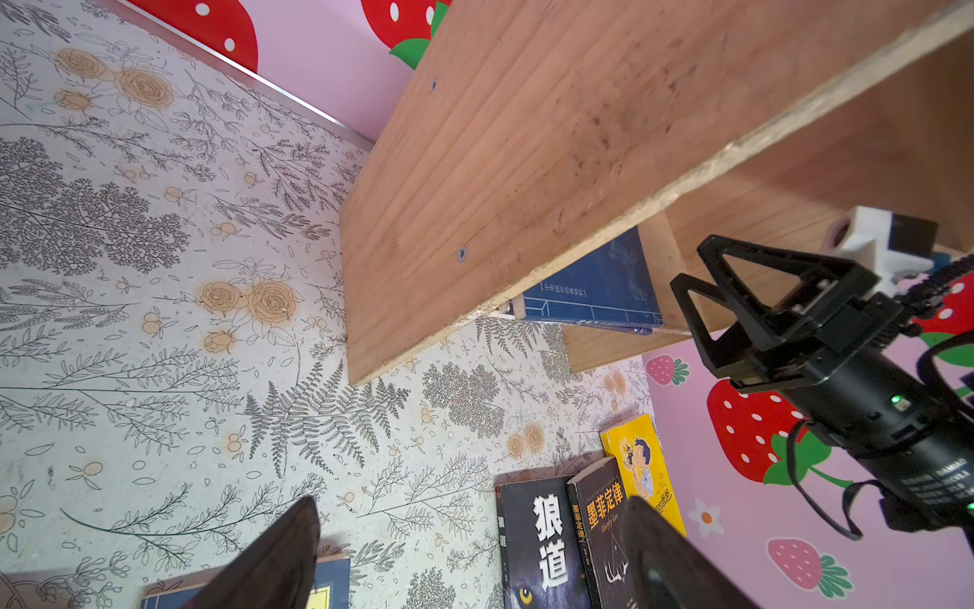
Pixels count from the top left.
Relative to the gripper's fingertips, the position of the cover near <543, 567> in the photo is lower.
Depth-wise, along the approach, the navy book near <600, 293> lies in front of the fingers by 16.9 cm.
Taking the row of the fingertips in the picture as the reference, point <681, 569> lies below it.
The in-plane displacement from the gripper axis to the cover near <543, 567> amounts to 8.0 cm right and 33.6 cm down.
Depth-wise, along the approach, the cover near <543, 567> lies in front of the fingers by 16.9 cm.
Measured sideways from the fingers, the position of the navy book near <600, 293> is 9.2 cm right.
